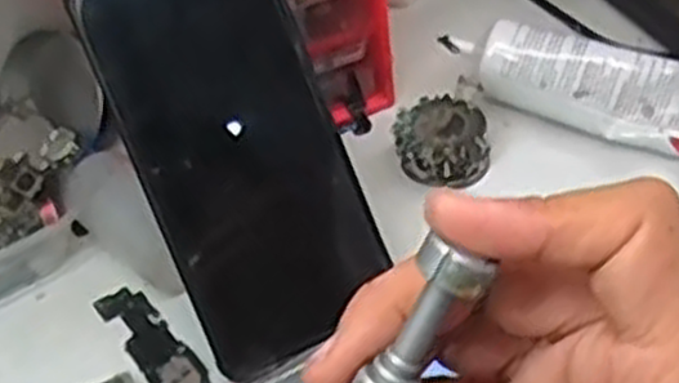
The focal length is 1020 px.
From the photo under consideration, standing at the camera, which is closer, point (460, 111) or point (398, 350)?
point (398, 350)

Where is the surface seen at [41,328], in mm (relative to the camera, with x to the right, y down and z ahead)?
(-123, 56, 429)

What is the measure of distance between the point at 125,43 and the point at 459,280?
207mm

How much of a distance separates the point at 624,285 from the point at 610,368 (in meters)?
0.018

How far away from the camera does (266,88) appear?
0.395 m

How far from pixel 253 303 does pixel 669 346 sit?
21.1 centimetres

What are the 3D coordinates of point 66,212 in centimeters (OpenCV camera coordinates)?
(-11.7, 0.9, 44.5)

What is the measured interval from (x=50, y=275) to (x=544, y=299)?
27.3cm

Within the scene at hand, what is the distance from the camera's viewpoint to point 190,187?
388 mm

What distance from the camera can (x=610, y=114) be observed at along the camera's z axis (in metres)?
0.455

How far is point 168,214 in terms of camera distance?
0.386 meters

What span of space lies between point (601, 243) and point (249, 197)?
200 millimetres

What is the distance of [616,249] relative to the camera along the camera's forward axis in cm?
21.7

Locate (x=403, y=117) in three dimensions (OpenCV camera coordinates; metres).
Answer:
(0.029, -0.033, 0.457)

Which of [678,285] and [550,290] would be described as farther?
[550,290]

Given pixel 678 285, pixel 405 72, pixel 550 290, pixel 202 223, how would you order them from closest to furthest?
pixel 678 285 → pixel 550 290 → pixel 202 223 → pixel 405 72

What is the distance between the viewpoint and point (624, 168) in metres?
0.452

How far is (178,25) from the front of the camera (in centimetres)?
38.7

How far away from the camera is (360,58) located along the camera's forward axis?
1.549 feet

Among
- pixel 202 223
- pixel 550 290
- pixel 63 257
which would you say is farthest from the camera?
pixel 63 257

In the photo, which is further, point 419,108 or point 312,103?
point 419,108

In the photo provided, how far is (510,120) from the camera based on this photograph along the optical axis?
1.568 feet
